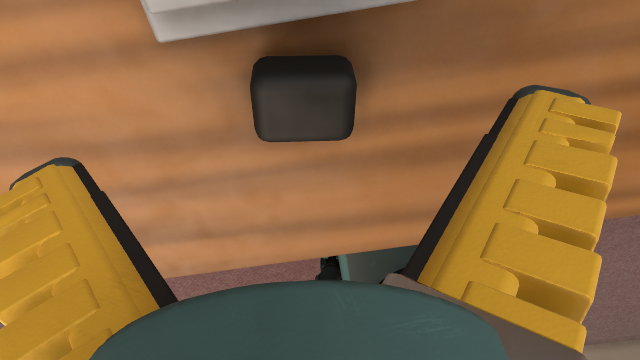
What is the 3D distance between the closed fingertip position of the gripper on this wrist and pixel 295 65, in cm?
5.1

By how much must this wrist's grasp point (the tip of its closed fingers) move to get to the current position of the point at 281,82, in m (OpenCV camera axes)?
(-0.008, -0.031, 0.028)

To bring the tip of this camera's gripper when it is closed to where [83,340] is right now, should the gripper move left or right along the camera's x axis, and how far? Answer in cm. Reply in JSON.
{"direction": "left", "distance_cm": 3.1}

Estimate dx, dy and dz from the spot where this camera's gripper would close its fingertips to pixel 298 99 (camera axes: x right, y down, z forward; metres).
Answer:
(-0.002, -0.025, 0.031)

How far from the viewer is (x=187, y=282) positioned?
1502 mm

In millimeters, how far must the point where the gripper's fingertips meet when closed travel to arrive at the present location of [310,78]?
43

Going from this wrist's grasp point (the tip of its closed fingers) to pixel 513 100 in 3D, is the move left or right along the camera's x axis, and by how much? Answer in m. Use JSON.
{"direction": "right", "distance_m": 0.055}

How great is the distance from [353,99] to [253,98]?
3.7 cm

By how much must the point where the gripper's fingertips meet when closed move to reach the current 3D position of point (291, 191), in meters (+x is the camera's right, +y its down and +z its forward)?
(-0.009, 0.010, 0.092)

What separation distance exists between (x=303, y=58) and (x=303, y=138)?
0.100ft

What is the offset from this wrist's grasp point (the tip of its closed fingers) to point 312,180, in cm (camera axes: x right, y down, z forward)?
(0.2, 0.4, 8.8)

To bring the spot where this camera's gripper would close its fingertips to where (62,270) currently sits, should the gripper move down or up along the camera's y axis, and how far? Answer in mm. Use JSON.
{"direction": "down", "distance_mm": 21}

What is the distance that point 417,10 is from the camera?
0.505ft

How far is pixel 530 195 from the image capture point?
7.3 cm

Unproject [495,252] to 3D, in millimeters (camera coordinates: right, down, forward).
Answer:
(28, 12, 65)

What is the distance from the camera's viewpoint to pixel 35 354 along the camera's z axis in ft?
0.21

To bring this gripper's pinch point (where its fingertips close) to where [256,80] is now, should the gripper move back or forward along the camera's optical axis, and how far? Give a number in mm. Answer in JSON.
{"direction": "forward", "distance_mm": 28}

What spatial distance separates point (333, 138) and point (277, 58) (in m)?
0.04

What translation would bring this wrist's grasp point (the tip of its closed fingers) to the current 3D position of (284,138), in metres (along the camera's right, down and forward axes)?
(-0.008, -0.012, 0.042)

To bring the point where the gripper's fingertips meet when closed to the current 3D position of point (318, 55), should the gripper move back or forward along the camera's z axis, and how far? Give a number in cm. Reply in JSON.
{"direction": "forward", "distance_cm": 4.2}
